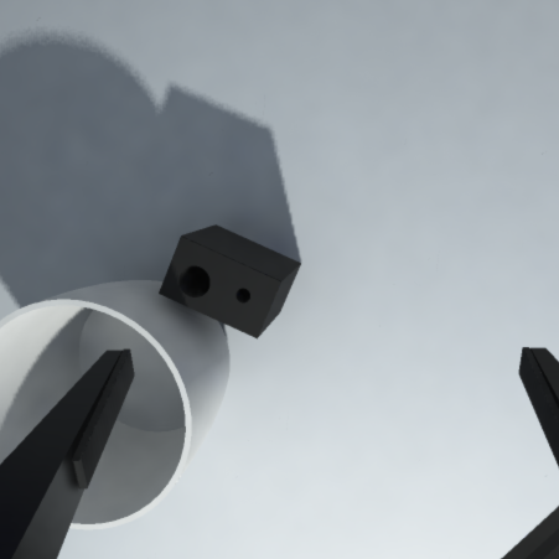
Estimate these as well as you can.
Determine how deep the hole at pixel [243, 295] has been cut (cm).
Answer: 1.8
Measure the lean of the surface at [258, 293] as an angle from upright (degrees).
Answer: 90
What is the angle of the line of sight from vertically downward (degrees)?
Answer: 15
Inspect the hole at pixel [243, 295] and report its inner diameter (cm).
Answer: 0.9
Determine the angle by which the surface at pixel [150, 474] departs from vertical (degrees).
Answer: 4
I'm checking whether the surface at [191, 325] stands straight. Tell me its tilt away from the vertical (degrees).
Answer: 4
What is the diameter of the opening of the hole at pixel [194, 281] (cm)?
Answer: 1.9
